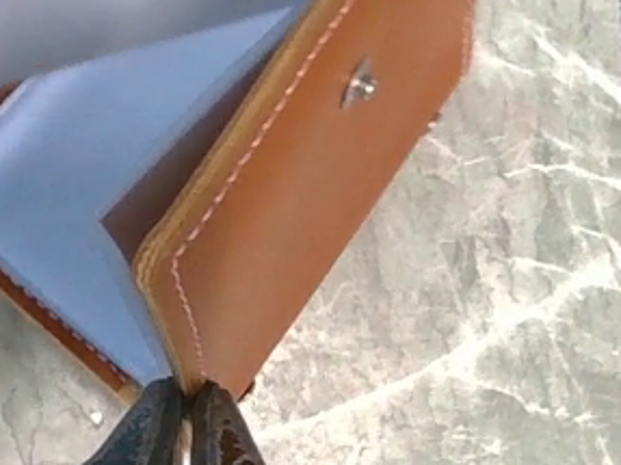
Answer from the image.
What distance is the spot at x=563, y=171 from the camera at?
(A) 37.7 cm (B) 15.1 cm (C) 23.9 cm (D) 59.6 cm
(C)
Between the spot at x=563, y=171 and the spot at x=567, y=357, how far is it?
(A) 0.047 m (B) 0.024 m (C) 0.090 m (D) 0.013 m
(A)
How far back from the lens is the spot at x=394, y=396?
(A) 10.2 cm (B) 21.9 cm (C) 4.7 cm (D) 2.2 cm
(B)
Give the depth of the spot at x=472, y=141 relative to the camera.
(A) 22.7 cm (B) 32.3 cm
(A)
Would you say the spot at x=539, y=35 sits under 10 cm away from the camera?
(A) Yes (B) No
(B)
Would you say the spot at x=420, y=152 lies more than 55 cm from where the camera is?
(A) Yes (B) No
(B)
